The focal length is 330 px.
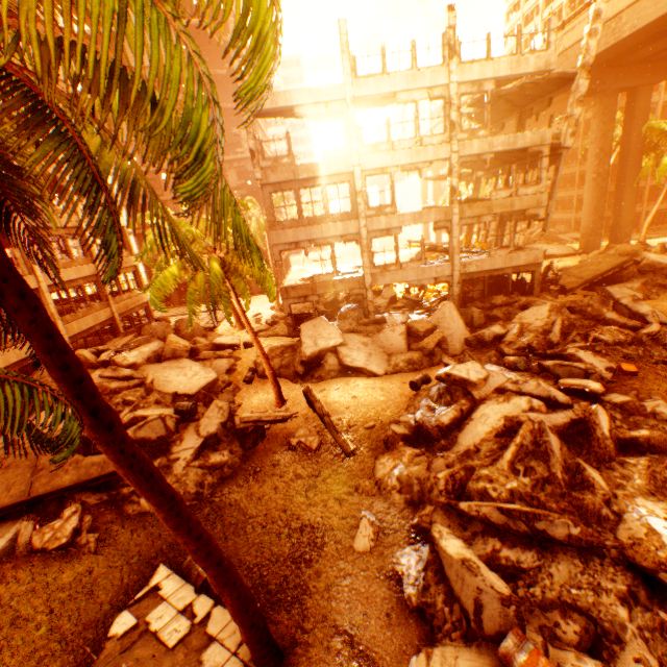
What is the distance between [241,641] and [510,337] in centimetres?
1476

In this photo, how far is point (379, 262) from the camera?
74188 mm

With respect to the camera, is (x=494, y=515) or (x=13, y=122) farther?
(x=494, y=515)

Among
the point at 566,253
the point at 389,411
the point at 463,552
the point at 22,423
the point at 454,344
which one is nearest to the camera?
the point at 22,423

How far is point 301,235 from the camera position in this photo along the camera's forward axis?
703 inches

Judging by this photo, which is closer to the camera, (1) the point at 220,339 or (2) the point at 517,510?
(2) the point at 517,510

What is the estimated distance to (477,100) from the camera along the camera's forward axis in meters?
20.1

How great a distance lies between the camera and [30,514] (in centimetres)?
927

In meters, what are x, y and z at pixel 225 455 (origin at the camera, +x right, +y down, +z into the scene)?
(-3.91, 4.44, 12.09)

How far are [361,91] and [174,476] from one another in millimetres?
18374

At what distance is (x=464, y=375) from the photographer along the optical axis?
11.9 metres

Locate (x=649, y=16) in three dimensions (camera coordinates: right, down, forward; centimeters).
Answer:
(1876, -1882, 1978)

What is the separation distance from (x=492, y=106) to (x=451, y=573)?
24774mm

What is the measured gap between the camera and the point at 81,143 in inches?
135

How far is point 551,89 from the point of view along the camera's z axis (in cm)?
1786

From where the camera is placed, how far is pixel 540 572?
618 cm

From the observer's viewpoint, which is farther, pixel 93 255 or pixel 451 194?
pixel 93 255

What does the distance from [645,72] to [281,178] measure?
3277 centimetres

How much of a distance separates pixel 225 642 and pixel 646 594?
7.65 m

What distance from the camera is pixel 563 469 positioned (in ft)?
25.9

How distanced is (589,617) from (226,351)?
1894 cm

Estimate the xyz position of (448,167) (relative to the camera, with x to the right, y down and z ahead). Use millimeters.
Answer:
(6005, -8668, 17391)

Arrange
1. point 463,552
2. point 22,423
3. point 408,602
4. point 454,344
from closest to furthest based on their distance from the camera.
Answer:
point 22,423 < point 463,552 < point 408,602 < point 454,344
